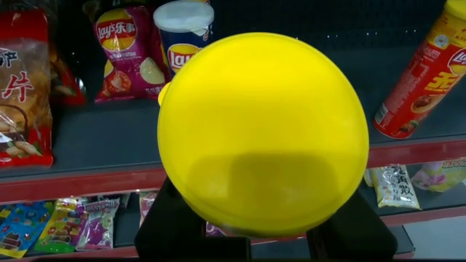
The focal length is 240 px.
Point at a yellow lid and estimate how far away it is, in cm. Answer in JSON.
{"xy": [262, 131], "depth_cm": 6.8}
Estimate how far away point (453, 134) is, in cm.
41.2
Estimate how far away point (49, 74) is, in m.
0.431
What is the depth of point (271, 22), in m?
0.545
